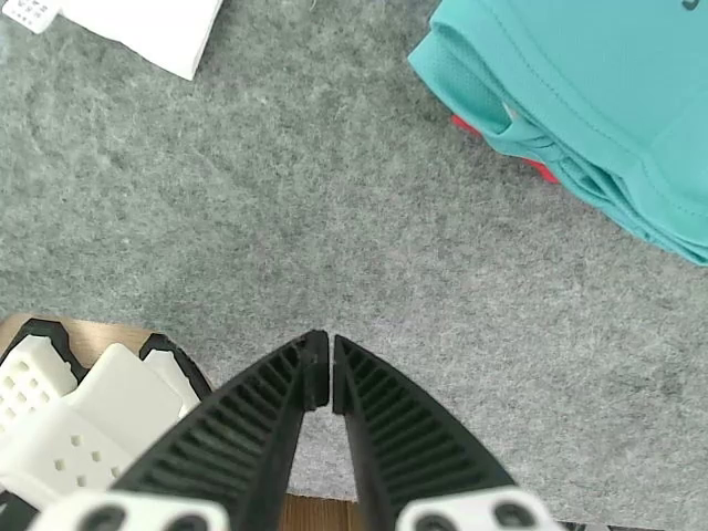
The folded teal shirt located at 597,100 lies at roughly 16.8 cm from the camera.
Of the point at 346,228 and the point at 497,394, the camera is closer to the point at 346,228.
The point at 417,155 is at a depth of 21.1 cm.
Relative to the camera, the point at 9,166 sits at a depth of 20.3 cm.
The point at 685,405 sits 27.4 cm from the camera.
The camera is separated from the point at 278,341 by 24.2 cm.
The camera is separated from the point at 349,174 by 21.2 cm.
